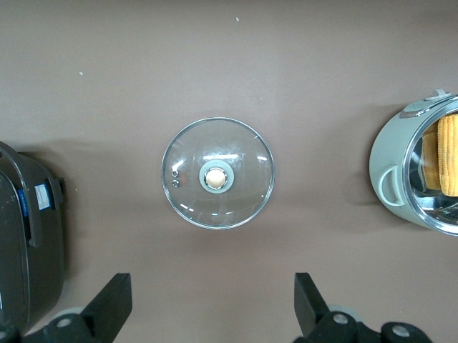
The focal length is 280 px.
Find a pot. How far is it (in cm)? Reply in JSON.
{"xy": [389, 163], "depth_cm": 49.2}
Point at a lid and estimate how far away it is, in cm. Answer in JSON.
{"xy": [217, 174], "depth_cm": 53.8}
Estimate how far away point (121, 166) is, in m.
0.592
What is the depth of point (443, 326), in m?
0.631
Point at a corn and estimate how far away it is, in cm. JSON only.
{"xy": [446, 153], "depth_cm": 51.0}
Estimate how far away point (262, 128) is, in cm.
58.2
